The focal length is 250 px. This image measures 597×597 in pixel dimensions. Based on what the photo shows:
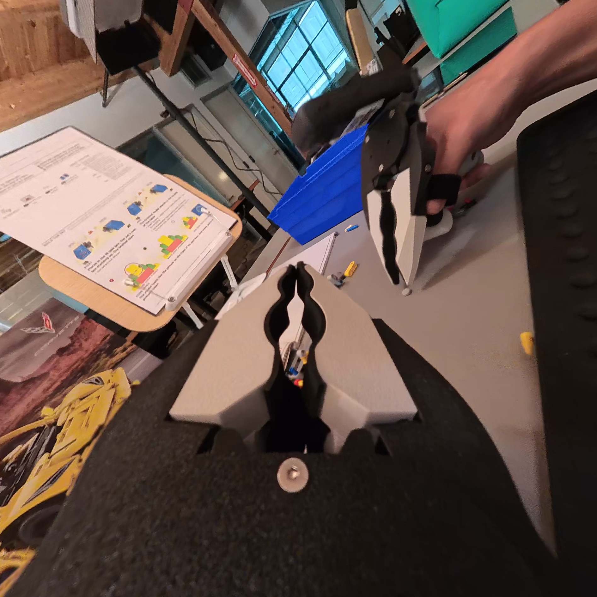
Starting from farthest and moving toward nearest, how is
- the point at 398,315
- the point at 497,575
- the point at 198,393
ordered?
the point at 398,315 > the point at 198,393 > the point at 497,575

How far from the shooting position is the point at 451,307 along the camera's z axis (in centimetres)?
21.3

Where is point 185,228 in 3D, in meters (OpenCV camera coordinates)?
(-0.247, -0.152, 0.551)

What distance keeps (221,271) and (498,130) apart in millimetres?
2596

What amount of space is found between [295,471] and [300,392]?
198mm

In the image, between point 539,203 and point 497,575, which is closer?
point 497,575

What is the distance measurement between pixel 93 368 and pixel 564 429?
491 mm

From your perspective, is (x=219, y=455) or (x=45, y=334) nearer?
(x=219, y=455)

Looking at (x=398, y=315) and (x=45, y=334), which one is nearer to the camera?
(x=398, y=315)

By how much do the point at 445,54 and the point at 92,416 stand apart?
4.796 ft

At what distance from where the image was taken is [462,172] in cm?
25.2

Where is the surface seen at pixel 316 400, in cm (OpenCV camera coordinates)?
(0.5, 3.1, 7.6)

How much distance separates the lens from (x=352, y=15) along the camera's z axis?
1.111 meters

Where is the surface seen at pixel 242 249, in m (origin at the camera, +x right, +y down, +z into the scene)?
(-1.020, -0.871, 4.566)

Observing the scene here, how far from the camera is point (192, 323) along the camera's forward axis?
2018 mm

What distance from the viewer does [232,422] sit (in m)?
0.064

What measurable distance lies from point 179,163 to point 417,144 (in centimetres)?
504.6

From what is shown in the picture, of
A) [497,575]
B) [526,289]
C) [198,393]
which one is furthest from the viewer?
[526,289]

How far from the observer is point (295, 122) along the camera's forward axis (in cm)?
21.7

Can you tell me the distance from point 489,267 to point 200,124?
226.29 inches

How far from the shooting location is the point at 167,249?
1.700 ft

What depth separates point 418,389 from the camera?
0.233ft

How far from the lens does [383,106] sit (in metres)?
0.230
